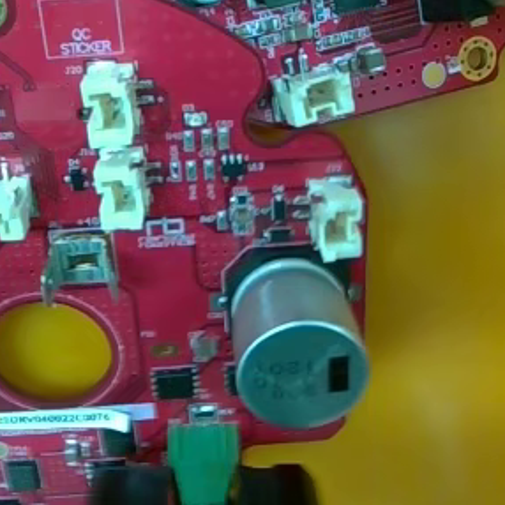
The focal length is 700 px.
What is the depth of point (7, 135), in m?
0.091
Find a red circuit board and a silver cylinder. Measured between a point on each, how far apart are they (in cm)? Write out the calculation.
Red circuit board: pixel (196, 92), depth: about 9.1 cm
Silver cylinder: pixel (295, 343), depth: about 8.7 cm
Difference across the image: about 3.4 cm
Depth difference = 9.1 - 8.7 = 0.4 cm
Straight-line distance = sqrt(difference across the image^2 + depth difference^2) = sqrt(3.4^2 + 0.4^2) = 3.4 cm
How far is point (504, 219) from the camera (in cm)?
10.9
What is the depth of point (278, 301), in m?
0.090
